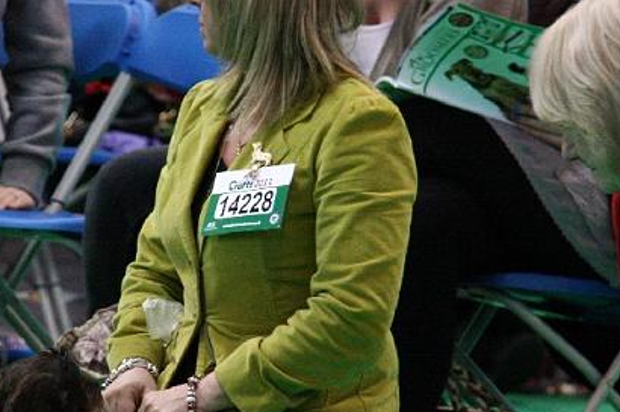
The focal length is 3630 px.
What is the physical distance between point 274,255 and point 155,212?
2.43ft

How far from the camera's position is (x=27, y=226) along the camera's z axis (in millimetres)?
10018

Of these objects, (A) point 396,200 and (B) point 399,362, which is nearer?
(A) point 396,200

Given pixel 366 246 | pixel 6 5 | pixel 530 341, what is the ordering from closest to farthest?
1. pixel 366 246
2. pixel 6 5
3. pixel 530 341

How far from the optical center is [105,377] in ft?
24.7

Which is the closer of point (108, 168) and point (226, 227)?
point (226, 227)

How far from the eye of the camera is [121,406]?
719 centimetres

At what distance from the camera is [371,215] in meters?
6.69

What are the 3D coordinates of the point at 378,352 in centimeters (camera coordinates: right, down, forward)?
(13, 27, 683)

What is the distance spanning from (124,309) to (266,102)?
71cm

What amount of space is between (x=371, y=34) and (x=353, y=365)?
91.6 inches

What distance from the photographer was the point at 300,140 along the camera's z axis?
689 centimetres

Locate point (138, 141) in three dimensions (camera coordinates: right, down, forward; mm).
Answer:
(-675, -253, 14289)

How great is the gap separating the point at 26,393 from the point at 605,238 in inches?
73.1

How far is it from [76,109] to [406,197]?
7639 mm

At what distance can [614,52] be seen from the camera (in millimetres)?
5437

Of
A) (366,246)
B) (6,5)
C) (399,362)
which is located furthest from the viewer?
(6,5)

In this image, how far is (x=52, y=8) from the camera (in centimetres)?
1125

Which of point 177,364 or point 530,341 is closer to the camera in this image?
point 177,364

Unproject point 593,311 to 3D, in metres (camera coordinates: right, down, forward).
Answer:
(0.69, 0.26, 8.82)

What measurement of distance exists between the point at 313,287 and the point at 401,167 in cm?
29

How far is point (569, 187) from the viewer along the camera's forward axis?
8186 mm

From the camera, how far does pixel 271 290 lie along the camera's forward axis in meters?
6.93
